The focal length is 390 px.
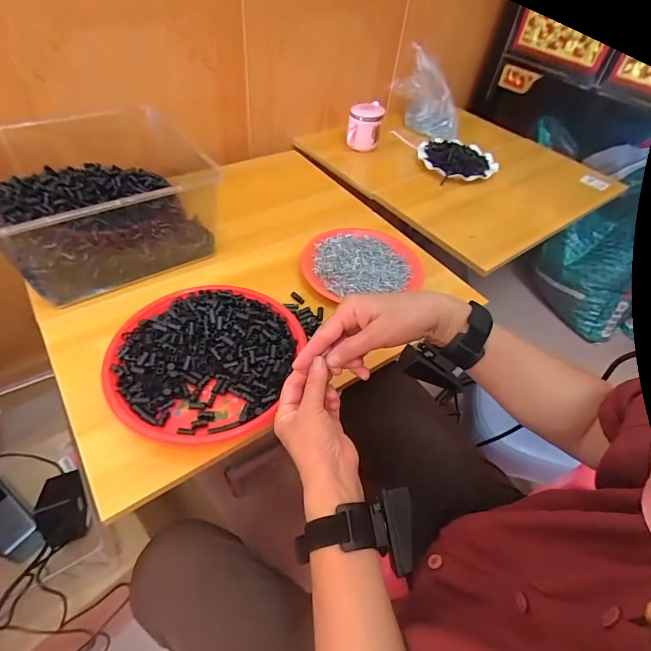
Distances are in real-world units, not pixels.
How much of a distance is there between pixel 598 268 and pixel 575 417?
1089 millimetres

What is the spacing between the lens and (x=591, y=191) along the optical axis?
3.043ft

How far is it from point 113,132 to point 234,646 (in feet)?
2.588

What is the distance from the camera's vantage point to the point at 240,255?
25.89 inches

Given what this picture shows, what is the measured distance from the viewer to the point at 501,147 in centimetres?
104.0

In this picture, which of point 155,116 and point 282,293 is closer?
point 282,293

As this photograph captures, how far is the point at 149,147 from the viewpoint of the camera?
74.7 centimetres

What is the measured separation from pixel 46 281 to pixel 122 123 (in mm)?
343

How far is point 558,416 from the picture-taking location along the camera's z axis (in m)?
0.401

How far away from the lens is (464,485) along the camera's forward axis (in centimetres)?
50.8

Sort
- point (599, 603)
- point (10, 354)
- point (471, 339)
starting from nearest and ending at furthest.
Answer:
point (599, 603)
point (471, 339)
point (10, 354)

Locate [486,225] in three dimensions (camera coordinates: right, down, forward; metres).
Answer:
(0.323, -0.201, 0.781)

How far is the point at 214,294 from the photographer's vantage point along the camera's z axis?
1.797 ft

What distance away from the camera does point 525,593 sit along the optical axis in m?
0.282

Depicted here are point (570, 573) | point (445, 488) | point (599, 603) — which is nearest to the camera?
point (599, 603)

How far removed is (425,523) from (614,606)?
28.4 cm

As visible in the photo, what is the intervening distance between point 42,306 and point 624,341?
5.145 ft

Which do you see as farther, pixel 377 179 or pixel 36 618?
pixel 377 179

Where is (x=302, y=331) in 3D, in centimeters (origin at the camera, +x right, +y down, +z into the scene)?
(-3.2, 0.8, 52.9)

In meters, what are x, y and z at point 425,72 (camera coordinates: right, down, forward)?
(0.252, -0.639, 0.983)

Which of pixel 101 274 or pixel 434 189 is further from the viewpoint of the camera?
pixel 434 189

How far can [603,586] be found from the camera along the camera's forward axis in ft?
0.778

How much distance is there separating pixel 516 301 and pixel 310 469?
47.99 inches
